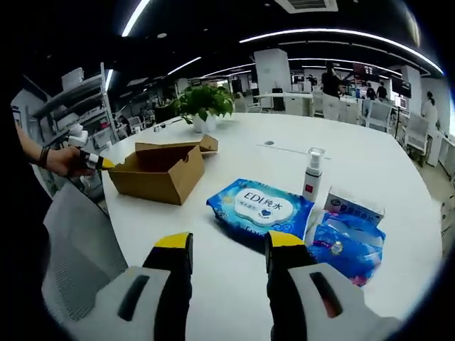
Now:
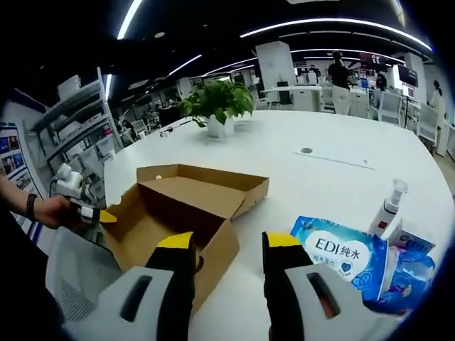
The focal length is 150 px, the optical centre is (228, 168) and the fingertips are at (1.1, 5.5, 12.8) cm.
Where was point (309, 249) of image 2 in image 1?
[238, 198]
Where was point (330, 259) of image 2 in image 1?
[252, 205]
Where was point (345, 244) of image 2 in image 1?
[270, 198]
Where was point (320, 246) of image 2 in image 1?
[248, 196]
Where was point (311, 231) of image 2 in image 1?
[244, 189]
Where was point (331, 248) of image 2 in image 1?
[256, 199]
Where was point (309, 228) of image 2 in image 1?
[244, 187]
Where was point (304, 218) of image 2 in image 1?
[242, 180]
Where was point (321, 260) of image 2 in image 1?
[246, 205]
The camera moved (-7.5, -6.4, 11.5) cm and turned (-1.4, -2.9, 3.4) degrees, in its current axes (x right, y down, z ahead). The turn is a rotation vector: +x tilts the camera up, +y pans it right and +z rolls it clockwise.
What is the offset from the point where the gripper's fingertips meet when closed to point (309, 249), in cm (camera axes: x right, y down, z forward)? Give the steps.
In image 1: (238, 198)
Lens distortion: too large to triangulate
Estimated depth ≈ 16.2 cm
Right of the camera ≈ 11.2 cm
Down from the camera ≈ 11.3 cm
From the fingertips = (right, down, depth) - fingertips = (11.2, 11.3, 16.2) - (1.1, 5.5, 12.8) = (10.1, 5.8, 3.4) cm
Would closing now pinch that exact spot? no
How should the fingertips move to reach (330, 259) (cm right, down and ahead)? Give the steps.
In image 1: (252, 205)
Lens distortion: too large to triangulate
Estimated depth ≈ 13.6 cm
Right of the camera ≈ 13.5 cm
Down from the camera ≈ 12.2 cm
From the fingertips = (right, down, depth) - fingertips = (13.5, 12.2, 13.6) - (1.1, 5.5, 12.8) = (12.4, 6.7, 0.8) cm
Would closing now pinch that exact spot? no
